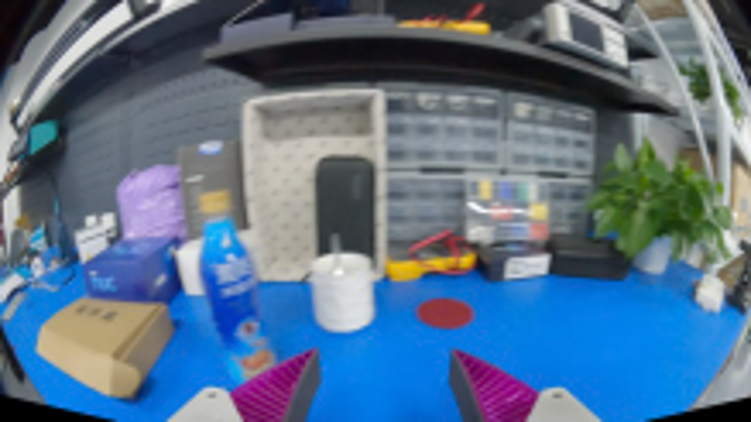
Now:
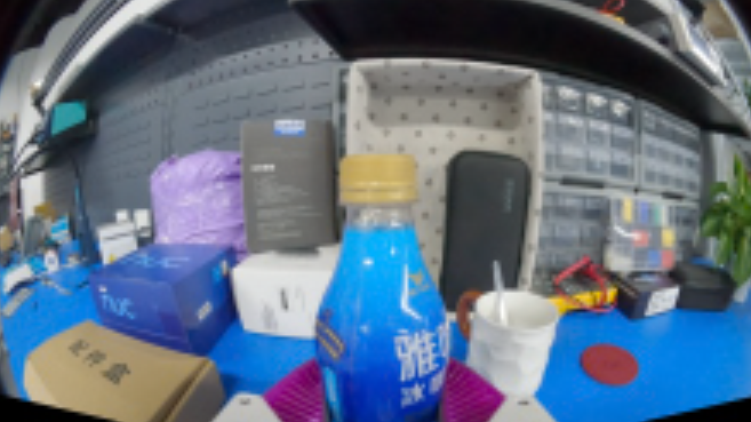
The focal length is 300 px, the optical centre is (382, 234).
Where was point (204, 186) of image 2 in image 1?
[156, 194]
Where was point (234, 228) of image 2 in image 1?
[178, 223]
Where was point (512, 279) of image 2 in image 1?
[368, 248]
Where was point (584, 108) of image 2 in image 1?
[443, 107]
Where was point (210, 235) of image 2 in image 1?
[163, 228]
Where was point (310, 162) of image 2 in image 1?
[225, 172]
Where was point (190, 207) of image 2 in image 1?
[147, 210]
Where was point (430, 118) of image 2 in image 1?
[307, 132]
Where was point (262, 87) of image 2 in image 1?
[197, 107]
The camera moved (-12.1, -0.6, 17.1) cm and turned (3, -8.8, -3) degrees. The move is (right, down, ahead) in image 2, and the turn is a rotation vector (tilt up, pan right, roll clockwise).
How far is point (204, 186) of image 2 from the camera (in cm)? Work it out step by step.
Same point in image 1: (156, 194)
Lens distortion: too large to triangulate
Estimated depth ≈ 41.7 cm
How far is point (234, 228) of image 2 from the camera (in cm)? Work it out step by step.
Same point in image 1: (178, 223)
Lens distortion: too large to triangulate
Estimated depth ≈ 43.4 cm
